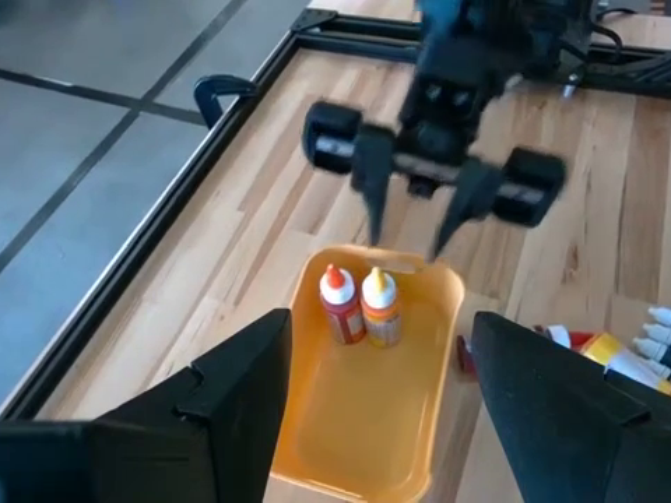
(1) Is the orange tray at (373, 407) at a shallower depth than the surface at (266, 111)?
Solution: Yes.
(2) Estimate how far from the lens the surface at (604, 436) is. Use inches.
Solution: Maybe 2.4 inches.
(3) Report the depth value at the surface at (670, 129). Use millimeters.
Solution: The surface at (670, 129) sits about 554 millimeters away.
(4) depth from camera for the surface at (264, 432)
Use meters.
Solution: 0.083 meters.
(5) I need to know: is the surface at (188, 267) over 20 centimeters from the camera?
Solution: Yes.
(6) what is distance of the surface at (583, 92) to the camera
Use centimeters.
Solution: Roughly 60.7 centimeters.
